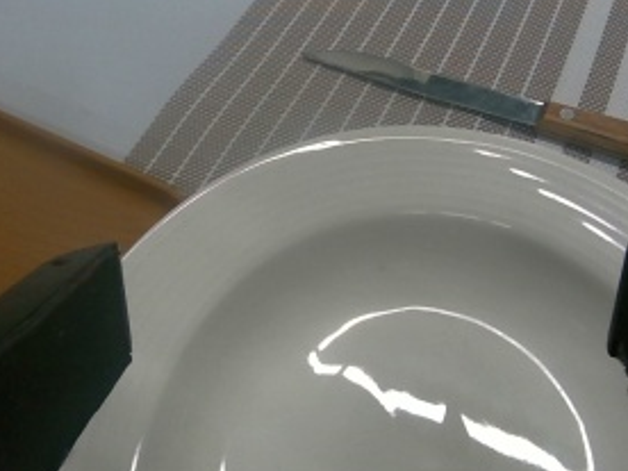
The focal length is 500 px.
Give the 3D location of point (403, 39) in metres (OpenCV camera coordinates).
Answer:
(0.043, -0.094, 0.235)

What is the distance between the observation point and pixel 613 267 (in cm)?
14.4

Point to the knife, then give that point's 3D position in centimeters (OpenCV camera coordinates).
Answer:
(556,110), at (9.7, -5.0, 19.6)

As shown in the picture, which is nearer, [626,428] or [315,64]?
[626,428]

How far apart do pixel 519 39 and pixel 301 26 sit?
0.345ft

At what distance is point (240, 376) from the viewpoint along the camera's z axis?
15.1cm

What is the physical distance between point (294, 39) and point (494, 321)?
162mm

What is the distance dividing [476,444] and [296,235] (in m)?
0.08

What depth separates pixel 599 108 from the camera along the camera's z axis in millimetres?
210

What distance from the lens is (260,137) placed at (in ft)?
0.70

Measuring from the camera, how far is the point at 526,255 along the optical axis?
6.02 inches

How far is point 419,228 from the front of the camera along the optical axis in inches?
6.22

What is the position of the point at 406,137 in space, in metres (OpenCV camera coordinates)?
(0.030, -0.032, 0.161)

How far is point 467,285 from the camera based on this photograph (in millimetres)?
160

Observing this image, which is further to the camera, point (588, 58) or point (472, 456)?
point (588, 58)

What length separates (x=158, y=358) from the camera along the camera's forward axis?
5.52 inches

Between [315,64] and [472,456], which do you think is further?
[315,64]

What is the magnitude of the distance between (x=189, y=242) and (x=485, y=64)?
160mm
